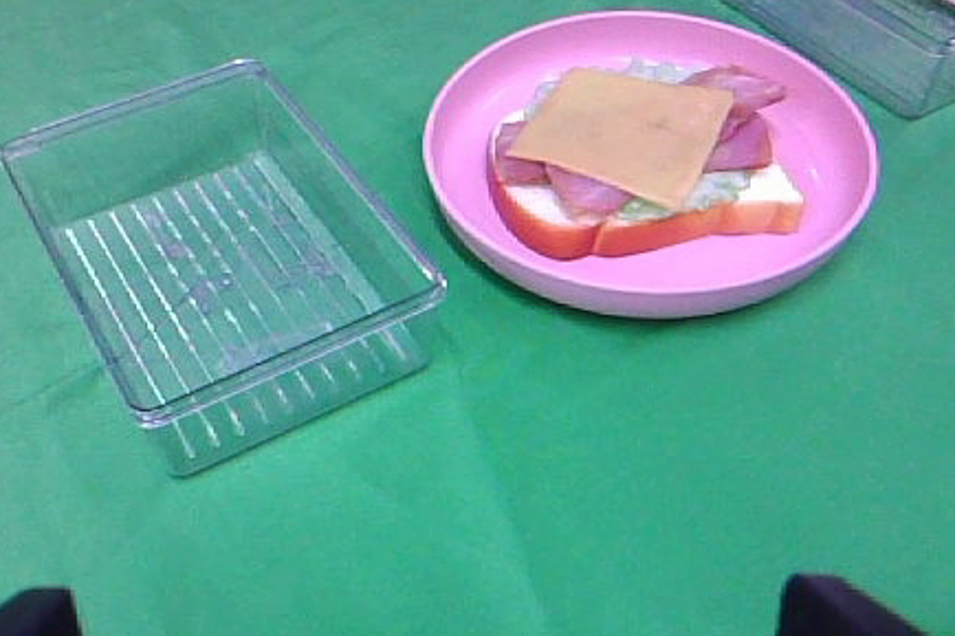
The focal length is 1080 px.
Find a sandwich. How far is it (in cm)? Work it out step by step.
Position in the image: (645, 157)
Opposite edges: (490, 178), (771, 138)
Size in pixels = √((771 - 490)² + (178 - 138)²) = 284 px
Actual size ≈ 13.3 cm
Distance = focal length · actual size / size in pixels = 1080 · 13.3 / 284 = 50.6 cm
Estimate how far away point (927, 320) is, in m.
0.478
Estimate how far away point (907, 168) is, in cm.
54.3
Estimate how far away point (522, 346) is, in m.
0.475
